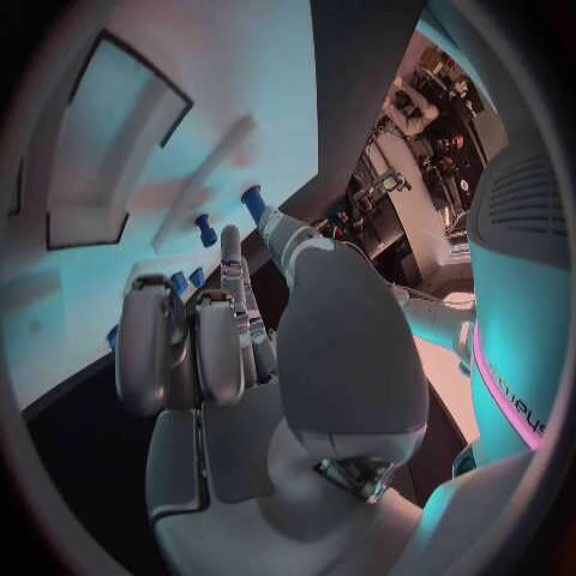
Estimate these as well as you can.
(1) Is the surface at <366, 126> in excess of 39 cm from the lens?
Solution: no
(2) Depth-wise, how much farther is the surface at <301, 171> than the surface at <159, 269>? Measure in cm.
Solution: 5.1
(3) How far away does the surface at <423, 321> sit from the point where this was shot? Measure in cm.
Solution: 33.0
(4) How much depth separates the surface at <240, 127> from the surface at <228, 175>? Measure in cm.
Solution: 2.5
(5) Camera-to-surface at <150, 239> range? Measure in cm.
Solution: 9.5
